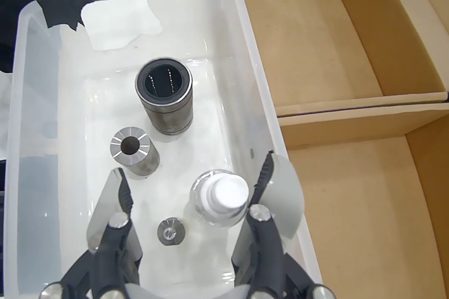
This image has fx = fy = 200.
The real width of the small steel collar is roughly 0.024m.
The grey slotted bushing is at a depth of 0.199m.
